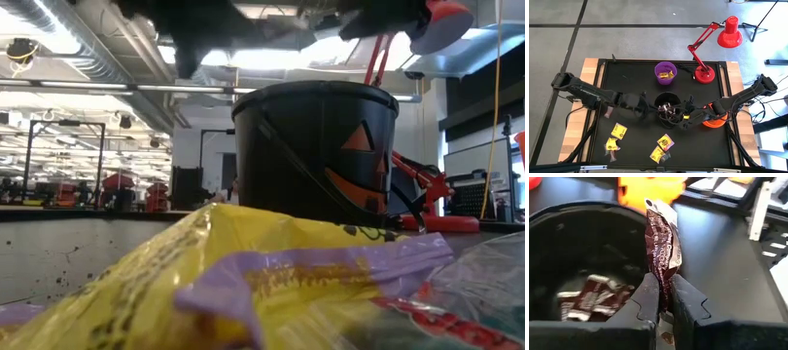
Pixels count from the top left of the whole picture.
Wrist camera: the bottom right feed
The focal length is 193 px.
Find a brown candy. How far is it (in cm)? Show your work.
Pixel: (663, 251)
Edge pixels: (648, 255), (680, 252)
Apparent span = √((680 - 648)² + (255 - 252)²) = 32 px
Physical span ≈ 1.8 cm
Depth = focal length · physical span / apparent span = 193 · 1.8 / 32 = 10.9 cm
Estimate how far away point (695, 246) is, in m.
0.431
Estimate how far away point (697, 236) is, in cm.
45.7
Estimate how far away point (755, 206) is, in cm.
51.1
